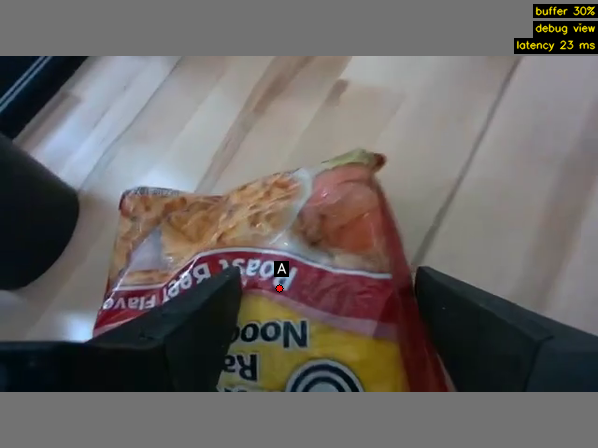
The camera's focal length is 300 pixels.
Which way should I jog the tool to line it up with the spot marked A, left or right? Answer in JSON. {"value": "left"}
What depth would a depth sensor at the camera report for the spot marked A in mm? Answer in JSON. {"value_mm": 96}
